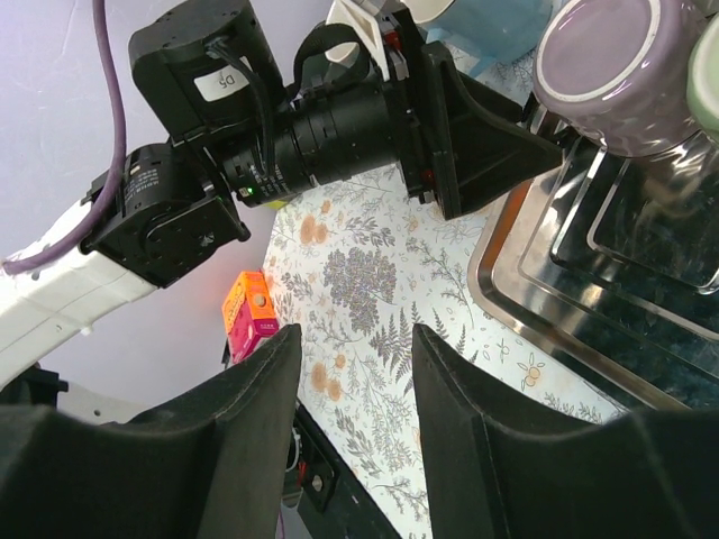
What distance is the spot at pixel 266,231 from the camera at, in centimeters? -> About 81.8 centimeters
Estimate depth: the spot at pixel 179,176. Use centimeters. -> About 26.5 centimeters
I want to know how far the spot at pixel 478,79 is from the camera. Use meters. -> About 0.434 meters
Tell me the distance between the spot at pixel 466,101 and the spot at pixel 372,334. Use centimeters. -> About 34.0 centimeters
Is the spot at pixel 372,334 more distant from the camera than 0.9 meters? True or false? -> False
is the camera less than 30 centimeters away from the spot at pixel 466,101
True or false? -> True
